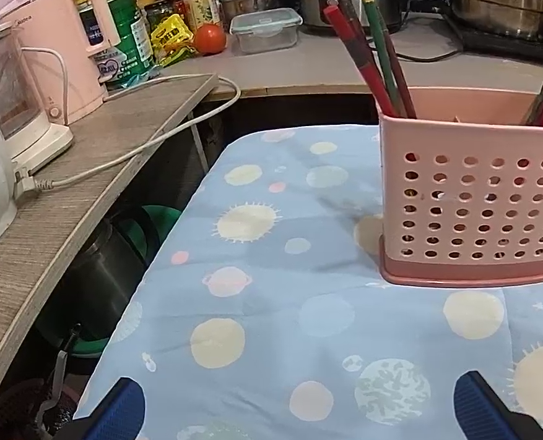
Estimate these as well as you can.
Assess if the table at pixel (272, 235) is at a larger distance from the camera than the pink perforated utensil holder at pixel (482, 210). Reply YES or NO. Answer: YES.
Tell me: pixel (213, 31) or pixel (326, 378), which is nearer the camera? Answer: pixel (326, 378)
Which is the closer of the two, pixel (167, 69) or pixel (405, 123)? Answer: pixel (405, 123)
